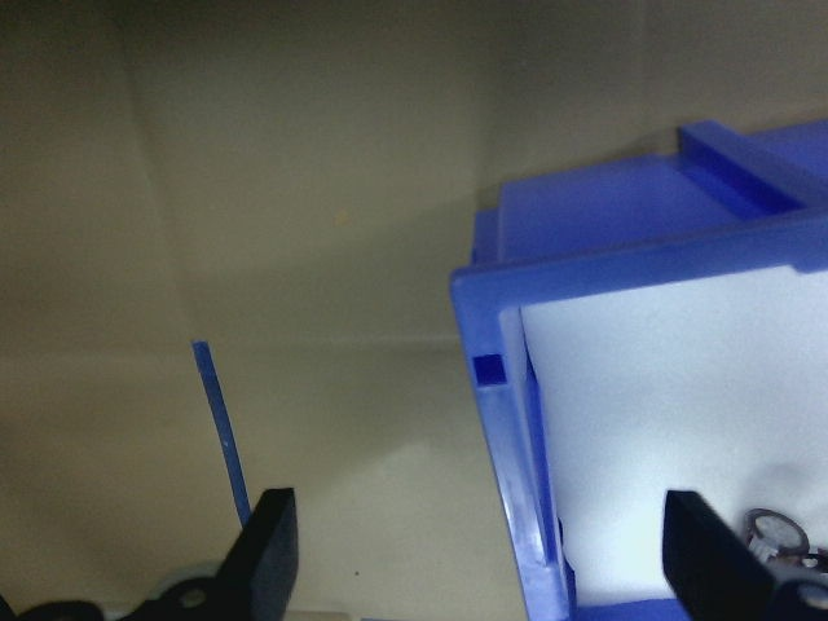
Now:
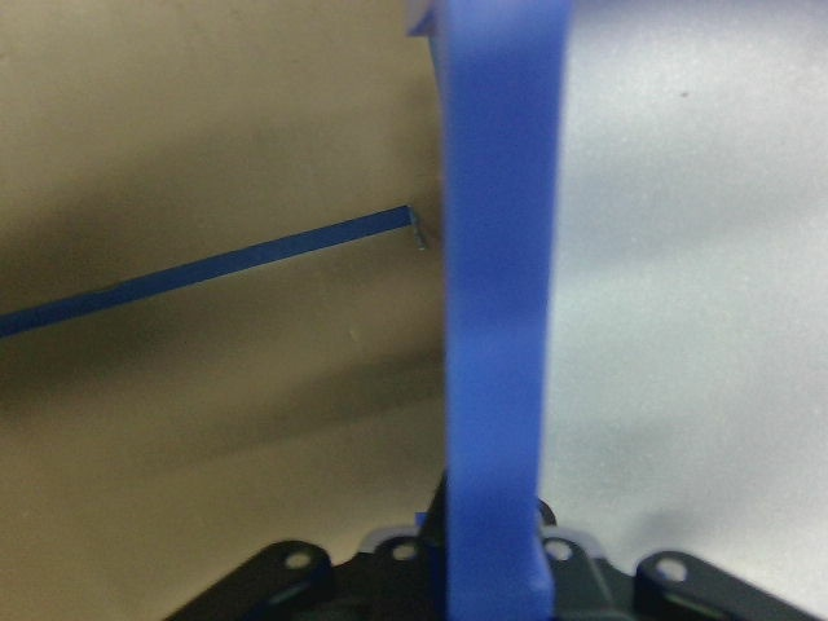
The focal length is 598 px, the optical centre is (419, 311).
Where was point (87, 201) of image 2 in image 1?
out of view
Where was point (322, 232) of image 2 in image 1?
out of view
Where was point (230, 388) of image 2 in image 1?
out of view
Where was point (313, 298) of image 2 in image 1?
out of view
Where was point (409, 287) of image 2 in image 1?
out of view
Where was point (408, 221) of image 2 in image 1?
out of view
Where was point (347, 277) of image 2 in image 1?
out of view
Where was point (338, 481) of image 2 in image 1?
out of view
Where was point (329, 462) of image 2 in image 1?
out of view
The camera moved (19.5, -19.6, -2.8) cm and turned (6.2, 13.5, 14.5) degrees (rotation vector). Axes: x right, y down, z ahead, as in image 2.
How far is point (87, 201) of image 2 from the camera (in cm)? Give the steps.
In image 1: out of view, so can't triangulate
Estimated depth ≈ 26.0 cm
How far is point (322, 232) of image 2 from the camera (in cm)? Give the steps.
In image 1: out of view, so can't triangulate
Estimated depth ≈ 28.3 cm
